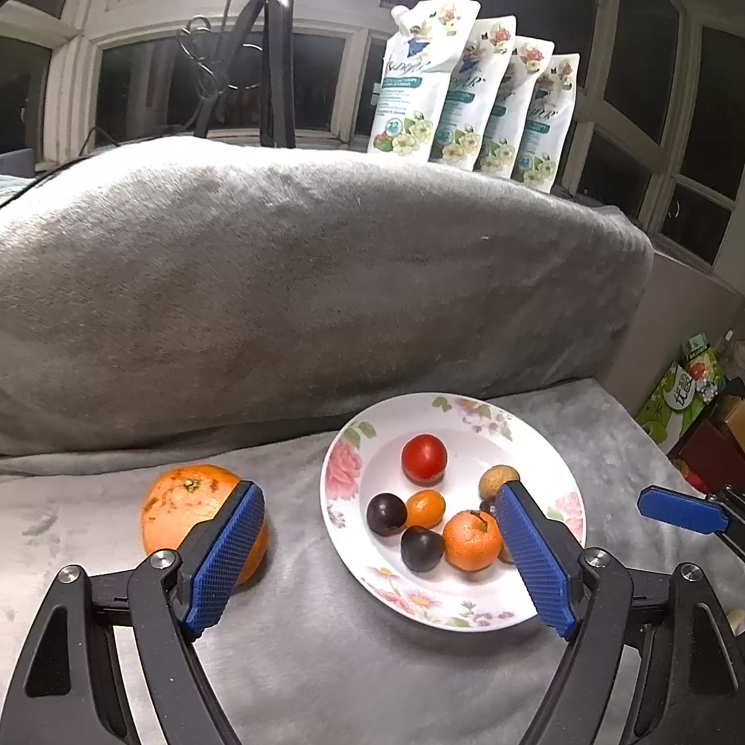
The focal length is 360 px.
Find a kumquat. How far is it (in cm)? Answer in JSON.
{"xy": [424, 508], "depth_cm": 21.1}
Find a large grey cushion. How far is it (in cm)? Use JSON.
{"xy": [269, 281], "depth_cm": 17.2}
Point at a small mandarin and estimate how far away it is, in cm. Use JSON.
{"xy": [470, 539], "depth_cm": 18.7}
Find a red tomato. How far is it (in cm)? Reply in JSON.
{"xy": [424, 459], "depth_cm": 23.5}
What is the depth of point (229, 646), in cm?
14.4
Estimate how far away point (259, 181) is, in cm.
14.8
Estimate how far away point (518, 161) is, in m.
0.39
